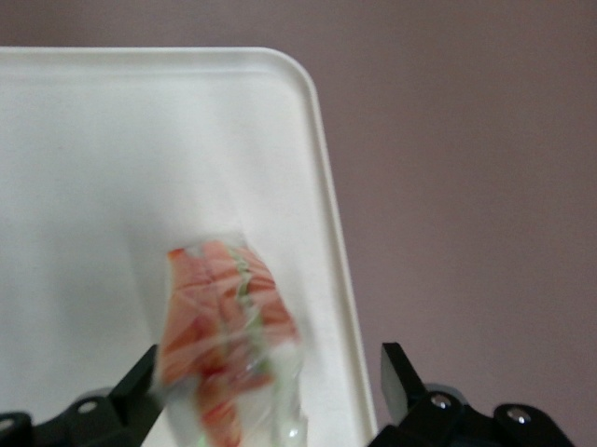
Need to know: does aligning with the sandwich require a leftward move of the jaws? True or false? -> True.
